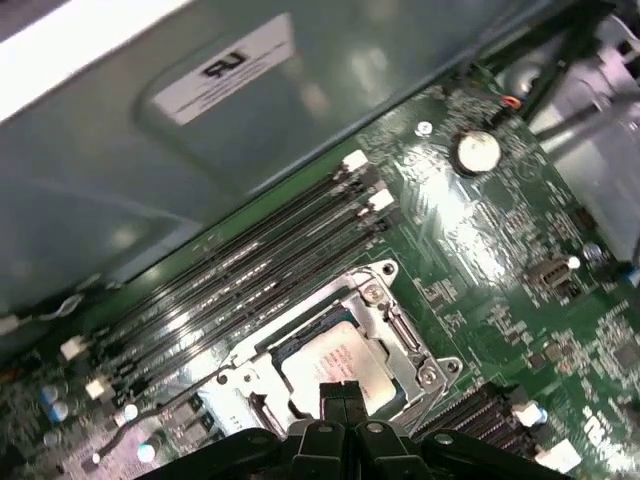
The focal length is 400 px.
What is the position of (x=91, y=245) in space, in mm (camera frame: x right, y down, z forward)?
(-73, 0, 127)

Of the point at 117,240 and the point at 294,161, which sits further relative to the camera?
the point at 294,161

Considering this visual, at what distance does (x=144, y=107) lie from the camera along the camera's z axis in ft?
0.241

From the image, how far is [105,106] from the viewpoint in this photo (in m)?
0.067

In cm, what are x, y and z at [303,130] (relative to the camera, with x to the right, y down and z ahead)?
(-0.5, -4.2, 14.7)

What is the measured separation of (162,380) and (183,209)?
0.294ft

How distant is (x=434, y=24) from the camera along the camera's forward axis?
0.129m

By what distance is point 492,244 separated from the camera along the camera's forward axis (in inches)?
7.50

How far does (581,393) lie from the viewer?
7.46 inches

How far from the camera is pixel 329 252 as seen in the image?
18.7cm

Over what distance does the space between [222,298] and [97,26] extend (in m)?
0.149

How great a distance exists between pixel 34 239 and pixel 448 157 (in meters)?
0.168

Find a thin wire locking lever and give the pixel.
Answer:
(184,397)

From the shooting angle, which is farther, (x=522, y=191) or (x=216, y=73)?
(x=522, y=191)

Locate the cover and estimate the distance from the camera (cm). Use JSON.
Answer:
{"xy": [385, 311], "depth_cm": 18.5}

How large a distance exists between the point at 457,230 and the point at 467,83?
0.072 metres

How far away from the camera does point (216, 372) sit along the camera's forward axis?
7.34 inches

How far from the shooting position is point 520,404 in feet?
0.572
